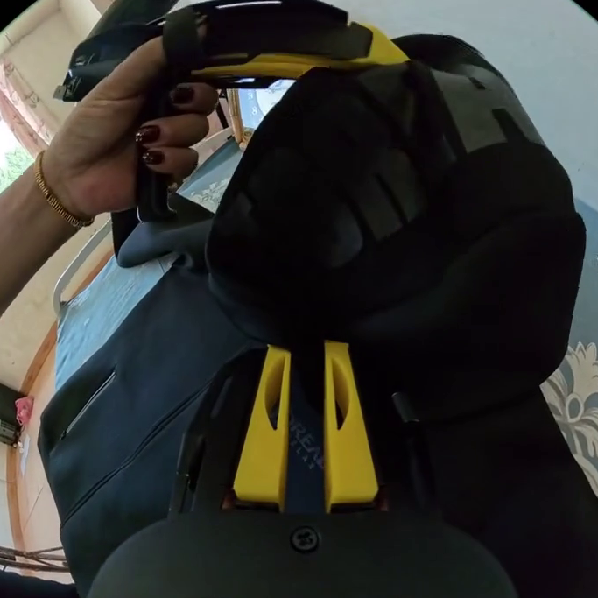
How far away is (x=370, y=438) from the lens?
6.5cm

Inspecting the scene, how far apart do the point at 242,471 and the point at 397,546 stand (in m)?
0.045

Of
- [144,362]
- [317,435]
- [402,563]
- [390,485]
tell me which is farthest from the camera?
[144,362]

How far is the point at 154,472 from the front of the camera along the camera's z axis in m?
0.163

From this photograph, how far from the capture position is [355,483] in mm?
52

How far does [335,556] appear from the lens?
31 mm

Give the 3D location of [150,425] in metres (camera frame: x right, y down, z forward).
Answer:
(-0.151, 0.118, 0.197)

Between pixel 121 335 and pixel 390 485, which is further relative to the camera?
pixel 121 335

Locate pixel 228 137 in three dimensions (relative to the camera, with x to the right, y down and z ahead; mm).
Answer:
(-194, -454, 603)

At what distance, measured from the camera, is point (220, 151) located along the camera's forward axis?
2.012 ft

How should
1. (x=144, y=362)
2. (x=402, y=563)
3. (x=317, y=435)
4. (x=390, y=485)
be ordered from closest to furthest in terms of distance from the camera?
(x=402, y=563) → (x=390, y=485) → (x=317, y=435) → (x=144, y=362)

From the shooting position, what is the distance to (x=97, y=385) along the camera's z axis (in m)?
0.262

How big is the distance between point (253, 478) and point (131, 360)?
291 mm

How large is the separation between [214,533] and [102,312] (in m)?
0.518

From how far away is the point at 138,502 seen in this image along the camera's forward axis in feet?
0.484

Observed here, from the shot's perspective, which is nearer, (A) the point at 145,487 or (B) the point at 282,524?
(B) the point at 282,524

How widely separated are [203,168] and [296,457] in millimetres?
717

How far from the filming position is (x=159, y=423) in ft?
0.640

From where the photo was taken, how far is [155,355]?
0.832ft

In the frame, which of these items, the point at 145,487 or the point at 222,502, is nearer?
the point at 222,502

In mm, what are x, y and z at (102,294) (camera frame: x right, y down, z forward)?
(-431, -31, 448)

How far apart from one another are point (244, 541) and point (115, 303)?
1.617 feet

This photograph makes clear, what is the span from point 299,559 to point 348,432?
0.042m
